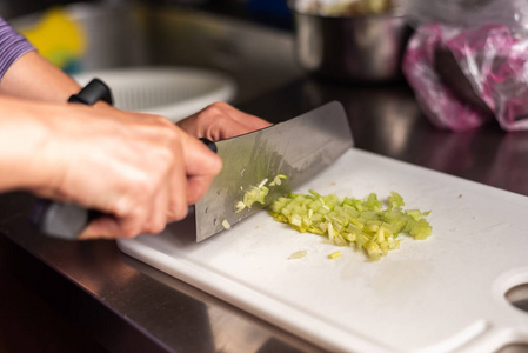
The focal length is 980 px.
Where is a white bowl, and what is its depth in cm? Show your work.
Pixel: (164, 88)
Endpoints: (73, 78), (235, 92)
Apparent span = sqrt((235 - 73)**2 + (92 - 78)**2) = 163 px
Actual span ~ 26.4 cm
Depth = focal length * actual span / apparent span = 980 * 26.4 / 163 = 158.7 cm
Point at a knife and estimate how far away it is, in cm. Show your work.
Pixel: (269, 161)
Endpoints: (195, 215), (345, 114)
Apparent span = sqrt((345 - 195)**2 + (215 - 114)**2) = 181 px
Actual span ~ 18.5 cm
Depth = focal length * actual span / apparent span = 980 * 18.5 / 181 = 100.2 cm
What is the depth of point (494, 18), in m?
1.175
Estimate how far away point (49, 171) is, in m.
0.799
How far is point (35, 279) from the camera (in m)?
1.007
